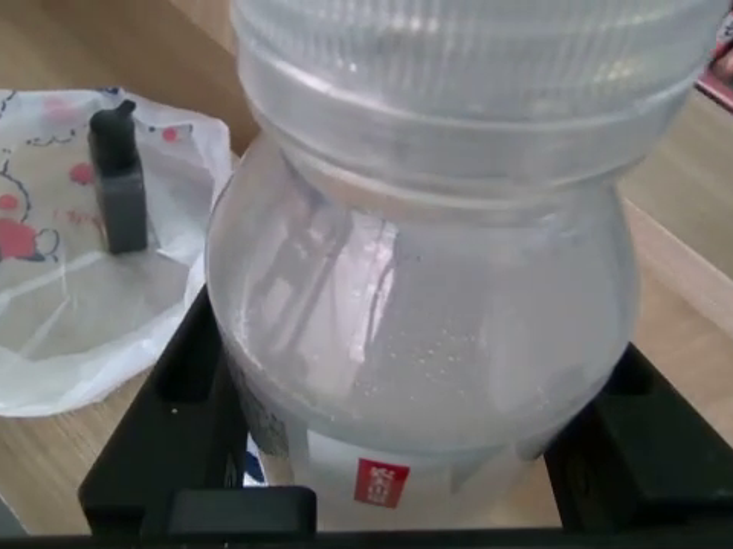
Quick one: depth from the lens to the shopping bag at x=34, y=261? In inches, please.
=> approximately 16 in
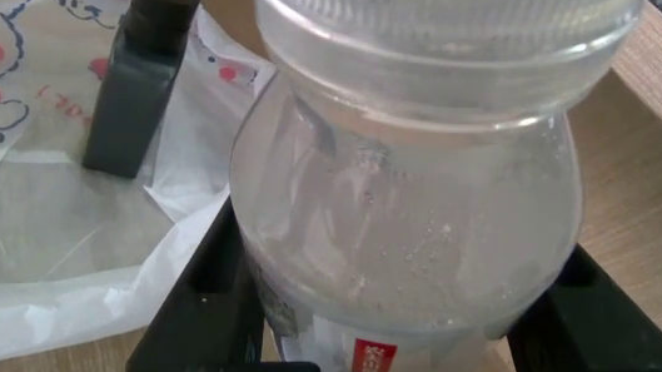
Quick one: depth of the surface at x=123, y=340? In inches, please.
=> approximately 9 in
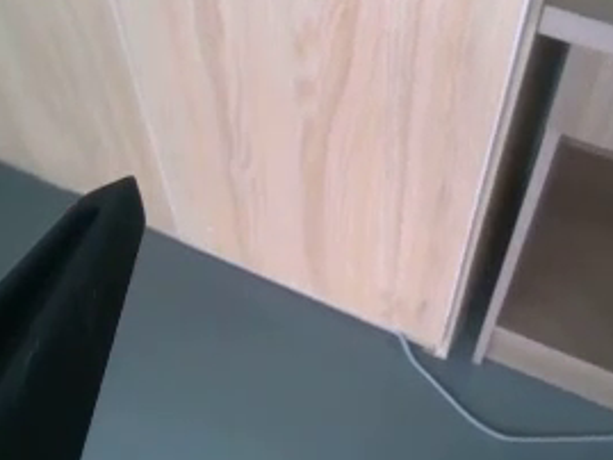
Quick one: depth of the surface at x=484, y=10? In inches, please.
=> approximately 23 in
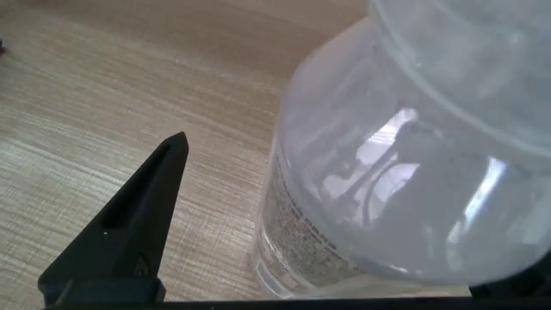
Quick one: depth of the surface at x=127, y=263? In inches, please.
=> approximately 3 in
